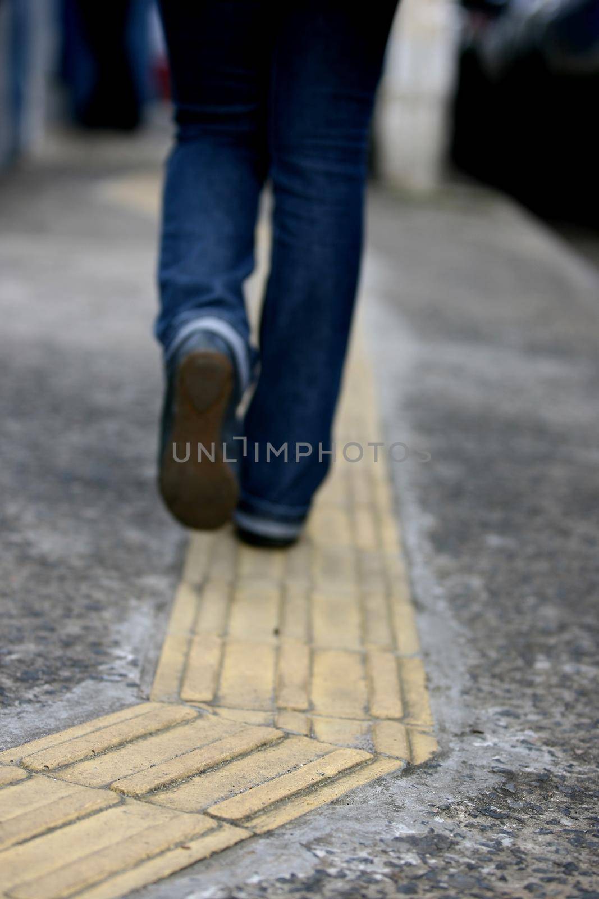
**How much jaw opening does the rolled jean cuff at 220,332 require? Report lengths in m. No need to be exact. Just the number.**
0.1

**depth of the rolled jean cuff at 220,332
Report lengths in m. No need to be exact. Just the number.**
2.1

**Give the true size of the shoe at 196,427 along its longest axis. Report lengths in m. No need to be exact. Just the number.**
0.2

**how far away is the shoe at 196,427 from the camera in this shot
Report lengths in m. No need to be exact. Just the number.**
2.1

